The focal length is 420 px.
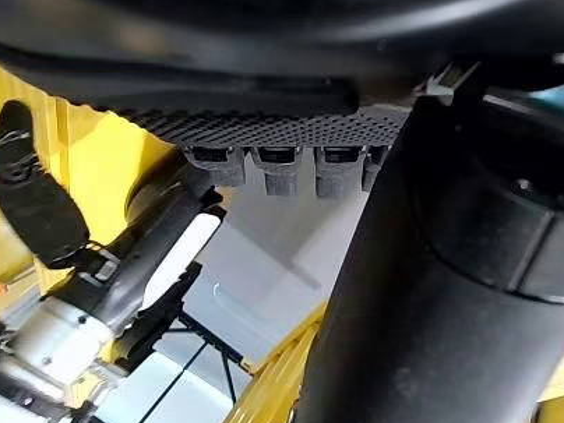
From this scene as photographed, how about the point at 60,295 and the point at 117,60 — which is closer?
the point at 117,60

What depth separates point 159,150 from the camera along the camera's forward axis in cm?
53.2

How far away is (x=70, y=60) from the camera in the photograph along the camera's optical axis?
6.5cm

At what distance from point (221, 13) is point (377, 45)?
1.9 centimetres

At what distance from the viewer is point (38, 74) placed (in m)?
0.07

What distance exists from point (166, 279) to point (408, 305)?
0.31 meters

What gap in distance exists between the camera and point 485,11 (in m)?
0.05

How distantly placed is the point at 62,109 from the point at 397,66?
1.154 ft

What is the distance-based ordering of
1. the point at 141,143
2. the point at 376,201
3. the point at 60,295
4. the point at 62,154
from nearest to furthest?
the point at 376,201
the point at 60,295
the point at 62,154
the point at 141,143

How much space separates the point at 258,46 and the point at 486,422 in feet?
0.23

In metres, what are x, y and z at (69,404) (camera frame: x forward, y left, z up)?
(0.324, 0.156, -0.142)

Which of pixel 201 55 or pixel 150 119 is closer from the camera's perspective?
pixel 201 55

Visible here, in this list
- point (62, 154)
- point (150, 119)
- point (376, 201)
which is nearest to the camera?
point (376, 201)

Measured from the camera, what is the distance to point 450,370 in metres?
0.07

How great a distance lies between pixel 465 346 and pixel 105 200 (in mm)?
504

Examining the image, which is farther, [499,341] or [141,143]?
[141,143]

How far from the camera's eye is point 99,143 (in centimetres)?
42.3

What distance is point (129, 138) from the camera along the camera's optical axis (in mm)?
459

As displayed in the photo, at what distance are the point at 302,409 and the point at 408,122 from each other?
0.219 ft

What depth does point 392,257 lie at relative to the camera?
0.218 ft

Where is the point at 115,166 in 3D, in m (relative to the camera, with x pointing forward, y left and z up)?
(0.477, 0.178, 0.047)

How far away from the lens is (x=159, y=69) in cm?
6.4

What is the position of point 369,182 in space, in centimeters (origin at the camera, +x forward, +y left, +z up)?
(14.0, -2.9, 1.0)
